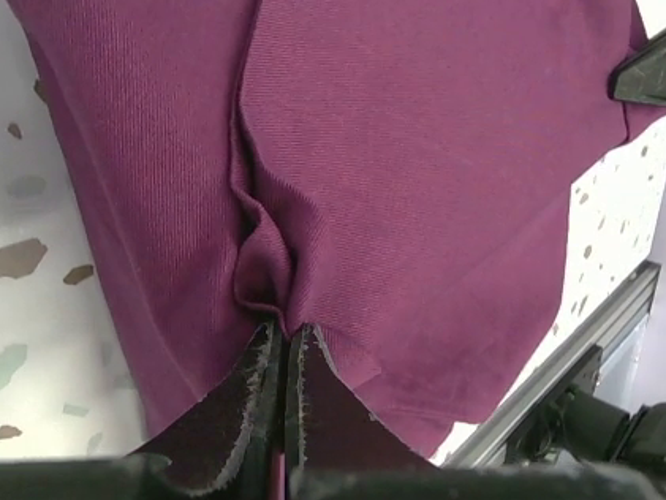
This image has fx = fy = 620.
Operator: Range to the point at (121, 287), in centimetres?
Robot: ~18.8 cm
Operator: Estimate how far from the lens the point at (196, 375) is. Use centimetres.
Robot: ~14.5 cm
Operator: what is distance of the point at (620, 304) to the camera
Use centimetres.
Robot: ~73.6 cm
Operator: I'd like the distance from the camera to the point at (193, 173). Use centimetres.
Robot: ~13.9 cm
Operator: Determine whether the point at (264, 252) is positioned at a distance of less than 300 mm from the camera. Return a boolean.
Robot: true
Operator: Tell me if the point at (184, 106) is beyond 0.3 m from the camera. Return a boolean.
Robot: false
